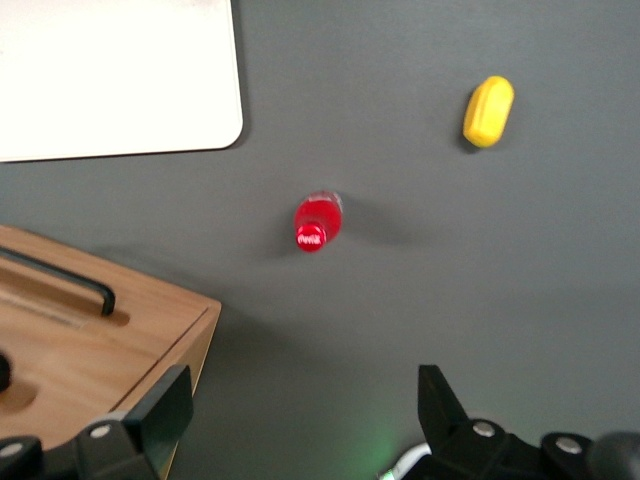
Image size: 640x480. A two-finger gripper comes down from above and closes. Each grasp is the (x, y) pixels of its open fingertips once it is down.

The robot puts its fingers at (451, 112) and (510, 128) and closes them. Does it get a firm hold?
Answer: Yes

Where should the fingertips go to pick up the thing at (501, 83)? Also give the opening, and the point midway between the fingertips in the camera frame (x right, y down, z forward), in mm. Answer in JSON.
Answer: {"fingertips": [[455, 95], [510, 127]], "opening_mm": 80, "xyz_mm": [197, -160, 476]}

